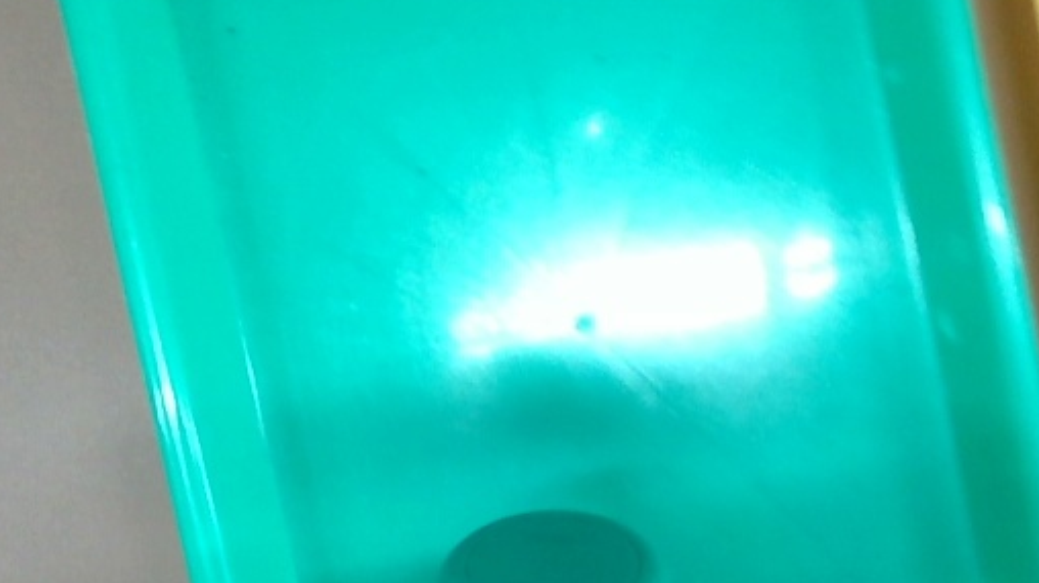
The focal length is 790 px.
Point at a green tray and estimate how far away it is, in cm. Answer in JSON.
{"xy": [209, 485], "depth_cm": 23.3}
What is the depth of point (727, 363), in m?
0.25
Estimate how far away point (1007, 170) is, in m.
0.24
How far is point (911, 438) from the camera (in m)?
0.25
